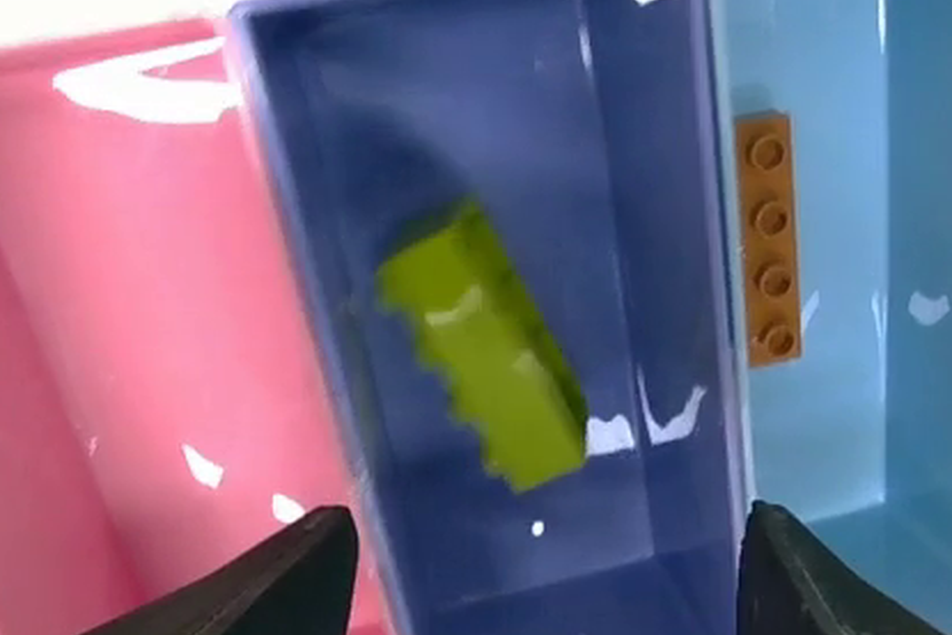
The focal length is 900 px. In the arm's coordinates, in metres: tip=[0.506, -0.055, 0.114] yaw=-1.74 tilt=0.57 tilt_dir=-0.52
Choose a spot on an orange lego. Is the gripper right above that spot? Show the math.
Orange lego: pixel (769, 239)
Going straight down, the gripper lands at: (465, 420)
Error right in the picture ≈ 0.078 m
Error up in the picture ≈ 0.035 m
Picture right, in the arm's axes = (cos(yaw), sin(yaw)) = (cos(-1.74), sin(-1.74)) = (-0.168, -0.986)
Picture up, in the arm's axes = (-sin(yaw), cos(yaw)) = (0.986, -0.168)
Move = error right × picture right + error up × picture up = 0.078 × (-0.168, -0.986) + 0.035 × (0.986, -0.168) = (0.021, -0.083) m
New position = tip + move = (0.506, -0.055) + (0.021, -0.083) = (0.527, -0.138) m
Length of the move = √(0.021² + (-0.083)²) = 0.086 m
Lined up (within 0.02 m)? 0.086 ≥ 0.02, so no
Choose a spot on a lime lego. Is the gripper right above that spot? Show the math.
Lime lego: pixel (482, 349)
Going straight down, the gripper lands at: (465, 420)
Error right in the picture ≈ 0.003 m
Error up in the picture ≈ 0.017 m
Picture right, in the arm's axes = (cos(yaw), sin(yaw)) = (cos(-1.74), sin(-1.74)) = (-0.168, -0.986)
Picture up, in the arm's axes = (-sin(yaw), cos(yaw)) = (0.986, -0.168)
Move = error right × picture right + error up × picture up = 0.003 × (-0.168, -0.986) + 0.017 × (0.986, -0.168) = (0.016, -0.006) m
New position = tip + move = (0.506, -0.055) + (0.016, -0.006) = (0.522, -0.061) m
Length of the move = √(0.016² + (-0.006)²) = 0.017 m
Lined up (within 0.02 m)? 0.017 < 0.02, so yes
